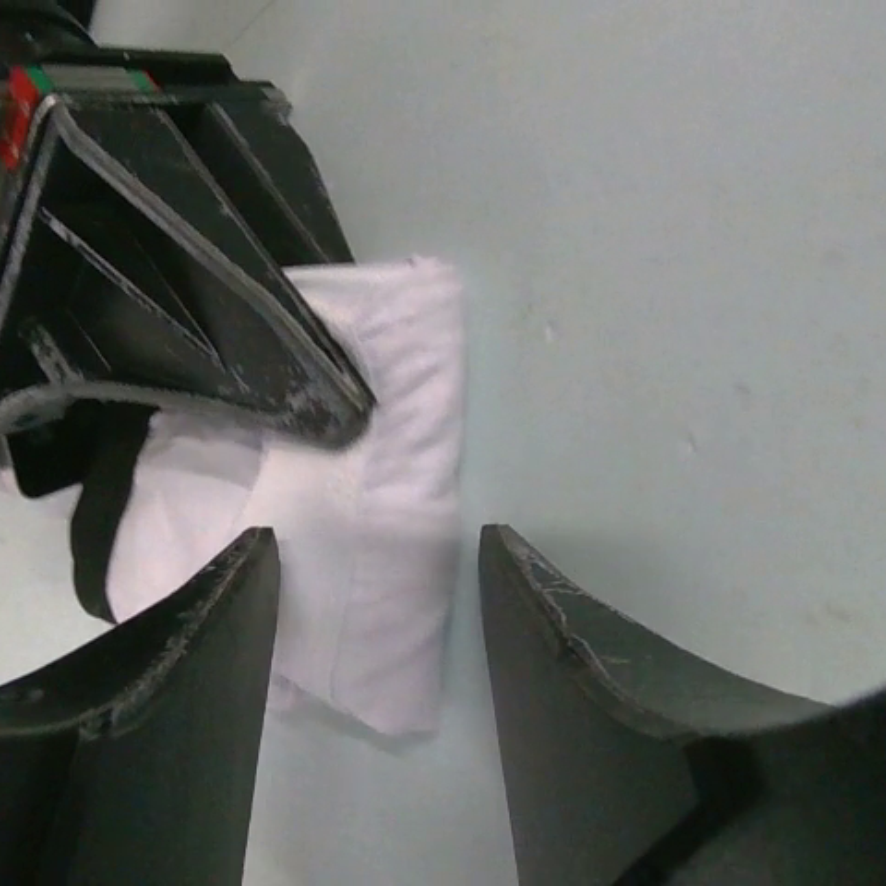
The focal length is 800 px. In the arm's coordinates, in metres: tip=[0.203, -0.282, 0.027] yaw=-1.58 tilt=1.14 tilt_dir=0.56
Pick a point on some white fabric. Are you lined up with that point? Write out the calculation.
White fabric: pixel (357, 506)
Where the gripper would land if lowered straight down: (424, 540)
Offset right in the picture ~ -0.009 m
Offset up in the picture ~ 0.007 m
Picture right, in the arm's axes = (cos(yaw), sin(yaw)) = (cos(-1.58), sin(-1.58)) = (-0.009, -1.000)
Picture up, in the arm's axes = (-sin(yaw), cos(yaw)) = (1.000, -0.009)
Move = offset right * picture right + offset up * picture up = -0.009 * (-0.009, -1.000) + 0.007 * (1.000, -0.009) = (0.007, 0.009) m
Target = tip + move = (0.203, -0.282) + (0.007, 0.009) = (0.210, -0.273) m
Length of the move = sqrt(0.007**2 + 0.009**2) = 0.011 m
Lined up (within 0.02 m)? 0.011 < 0.02, so yes
